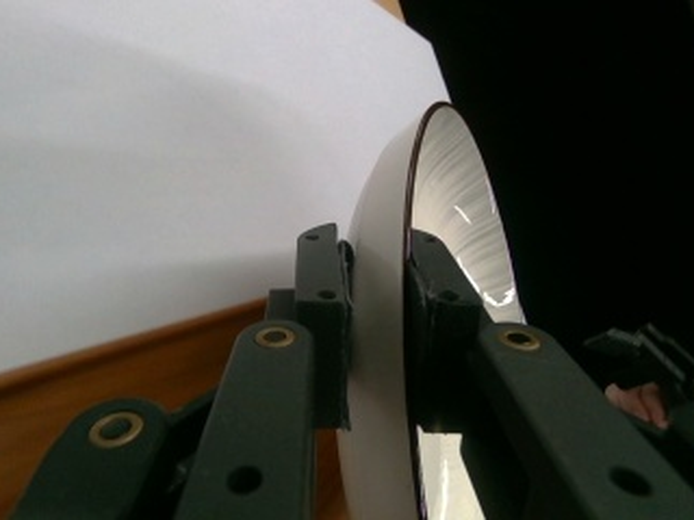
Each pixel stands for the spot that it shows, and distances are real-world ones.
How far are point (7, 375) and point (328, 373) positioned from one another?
0.074m

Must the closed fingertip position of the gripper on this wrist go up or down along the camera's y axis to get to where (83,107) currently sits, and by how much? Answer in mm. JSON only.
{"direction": "up", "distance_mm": 57}

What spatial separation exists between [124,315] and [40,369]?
0.119 feet

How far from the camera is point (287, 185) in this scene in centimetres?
23.3

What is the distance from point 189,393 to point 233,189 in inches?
3.48

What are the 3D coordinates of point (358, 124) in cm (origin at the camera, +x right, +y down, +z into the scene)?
(0.8, -9.4, 32.7)

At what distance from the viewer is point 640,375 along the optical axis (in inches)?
15.93

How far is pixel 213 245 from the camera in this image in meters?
0.179

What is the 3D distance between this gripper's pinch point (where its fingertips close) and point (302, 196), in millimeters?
137

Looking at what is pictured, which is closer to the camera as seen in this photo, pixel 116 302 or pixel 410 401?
pixel 410 401

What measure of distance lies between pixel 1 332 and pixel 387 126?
0.310 metres

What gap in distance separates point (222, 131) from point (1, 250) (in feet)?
0.355

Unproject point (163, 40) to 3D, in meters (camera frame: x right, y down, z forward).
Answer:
(-0.075, -0.090, 0.187)

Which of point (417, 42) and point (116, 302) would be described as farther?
point (417, 42)

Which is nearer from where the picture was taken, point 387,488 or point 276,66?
point 387,488

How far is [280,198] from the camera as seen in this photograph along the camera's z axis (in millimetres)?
225

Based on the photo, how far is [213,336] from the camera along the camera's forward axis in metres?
0.162

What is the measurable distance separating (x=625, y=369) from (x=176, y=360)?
393 millimetres

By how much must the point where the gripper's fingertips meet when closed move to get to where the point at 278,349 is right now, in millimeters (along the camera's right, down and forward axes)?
(-14, 7, -42)

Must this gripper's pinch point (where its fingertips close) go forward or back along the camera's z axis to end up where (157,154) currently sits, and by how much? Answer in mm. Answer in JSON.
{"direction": "forward", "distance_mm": 55}

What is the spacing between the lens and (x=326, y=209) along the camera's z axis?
258 millimetres

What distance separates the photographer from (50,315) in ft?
0.399

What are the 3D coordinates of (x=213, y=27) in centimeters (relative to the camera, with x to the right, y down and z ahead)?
(-6.3, -11.0, 21.6)

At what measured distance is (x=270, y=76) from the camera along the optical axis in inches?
9.65

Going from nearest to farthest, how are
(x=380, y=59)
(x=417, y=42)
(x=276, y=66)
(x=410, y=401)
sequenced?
(x=410, y=401) < (x=276, y=66) < (x=380, y=59) < (x=417, y=42)

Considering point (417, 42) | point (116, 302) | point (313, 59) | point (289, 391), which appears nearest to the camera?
point (289, 391)

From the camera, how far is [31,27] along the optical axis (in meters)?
0.140
